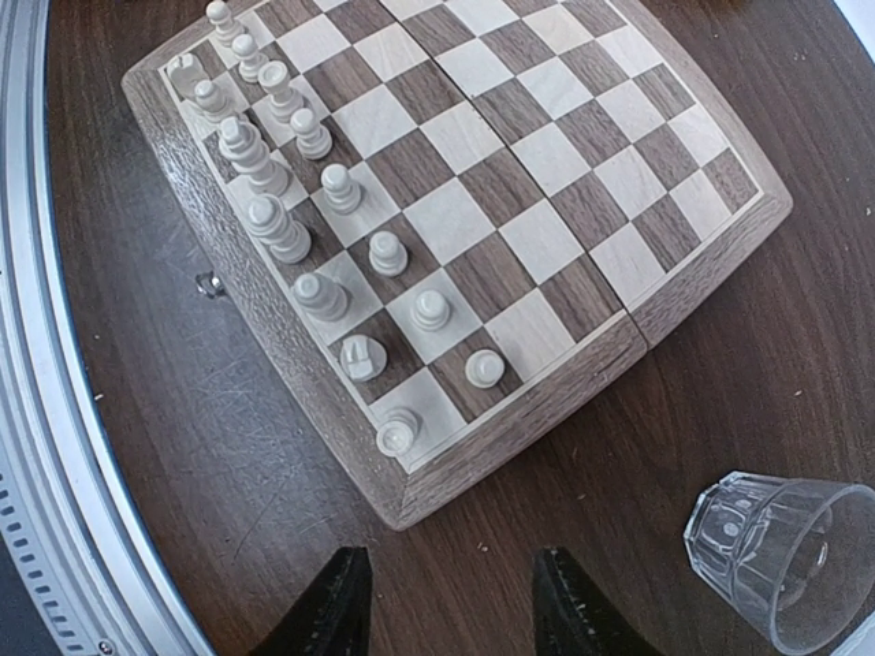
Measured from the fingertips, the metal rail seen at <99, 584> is 25 centimeters away.
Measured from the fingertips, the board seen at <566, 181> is 17 centimeters away.
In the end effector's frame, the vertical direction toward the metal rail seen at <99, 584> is down.
